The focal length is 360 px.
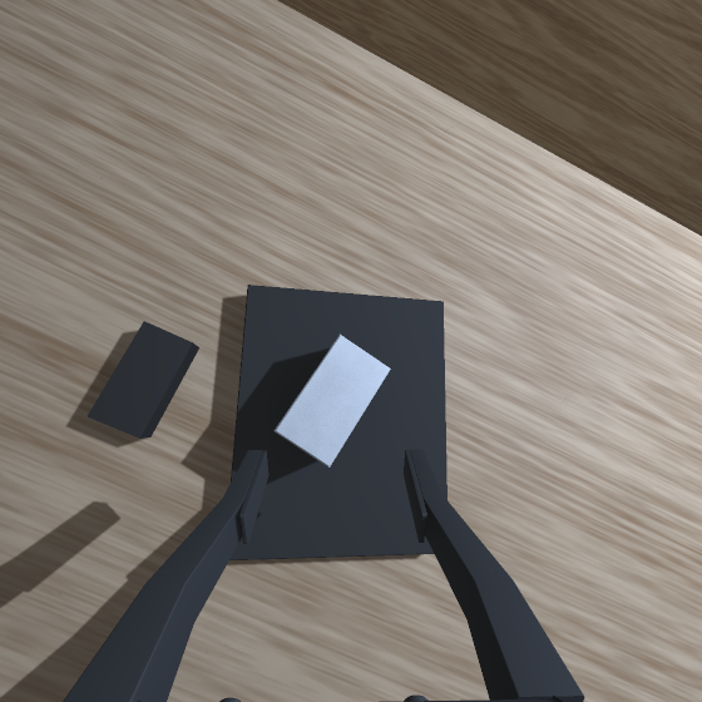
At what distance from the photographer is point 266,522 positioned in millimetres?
219

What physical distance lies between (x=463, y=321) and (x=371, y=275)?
3.23 inches

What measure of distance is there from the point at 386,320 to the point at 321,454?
0.108m

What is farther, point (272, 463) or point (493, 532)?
point (493, 532)

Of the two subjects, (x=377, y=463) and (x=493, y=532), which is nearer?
(x=377, y=463)

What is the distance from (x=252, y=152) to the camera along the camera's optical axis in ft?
0.932

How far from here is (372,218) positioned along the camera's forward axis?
291mm

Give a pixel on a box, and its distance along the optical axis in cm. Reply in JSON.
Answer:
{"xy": [372, 455], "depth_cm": 23.7}

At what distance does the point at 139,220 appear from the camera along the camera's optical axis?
0.260 m

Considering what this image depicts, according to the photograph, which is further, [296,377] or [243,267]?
[243,267]

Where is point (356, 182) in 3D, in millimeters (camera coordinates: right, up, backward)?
(5, 138, -295)

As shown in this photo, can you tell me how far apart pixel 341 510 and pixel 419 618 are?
0.316 ft

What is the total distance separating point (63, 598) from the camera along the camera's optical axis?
0.697 feet

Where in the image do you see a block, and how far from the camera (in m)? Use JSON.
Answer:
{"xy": [332, 401], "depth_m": 0.198}

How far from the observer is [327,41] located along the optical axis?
0.315 metres

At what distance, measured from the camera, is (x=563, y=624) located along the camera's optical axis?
0.258 metres

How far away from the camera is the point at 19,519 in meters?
0.216

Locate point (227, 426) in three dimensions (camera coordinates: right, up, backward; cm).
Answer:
(-8.4, -5.2, -24.5)

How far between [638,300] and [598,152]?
0.974 ft
